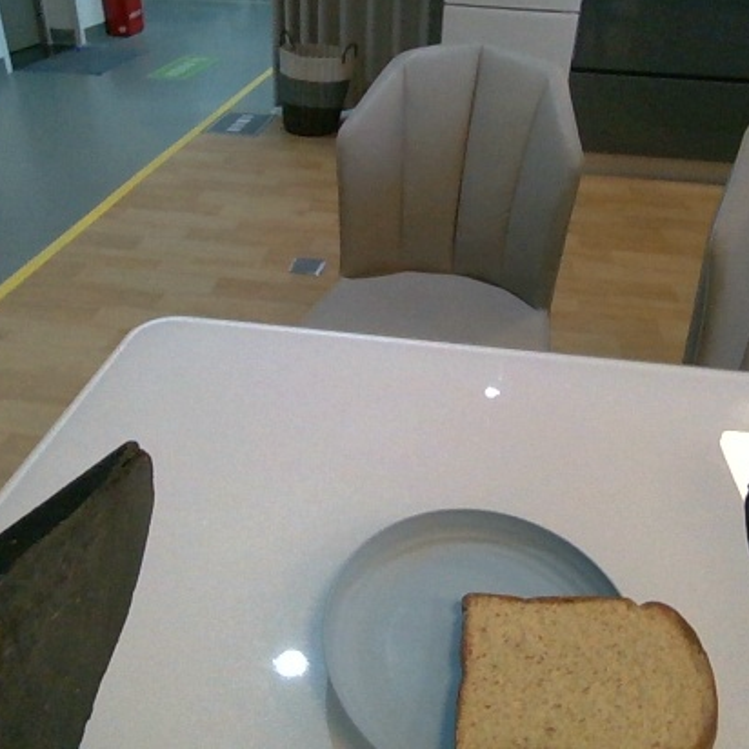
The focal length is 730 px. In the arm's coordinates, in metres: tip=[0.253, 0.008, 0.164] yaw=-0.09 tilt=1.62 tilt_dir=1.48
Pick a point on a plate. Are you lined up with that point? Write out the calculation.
Plate: at (399, 613)
Going straight down, the gripper lands: below the image
Gap right in the image ≈ 0.016 m
Gap up in the image ≈ 0.256 m
Image right, in the arm's axes = (cos(yaw), sin(yaw)) = (cos(-0.09), sin(-0.09)) = (0.996, -0.090)
Image up, in the arm's axes = (-sin(yaw), cos(yaw)) = (0.090, 0.996)
Move = gap right * image right + gap up * image up = 0.016 * (0.996, -0.090) + 0.256 * (0.090, 0.996) = (0.039, 0.254) m
New position = tip + move = (0.253, 0.008) + (0.039, 0.254) = (0.292, 0.262) m
Distance to move = sqrt(0.039^2 + 0.254^2) = 0.257 m
Lined up (within 0.02 m)? 0.257 >= 0.02, so no
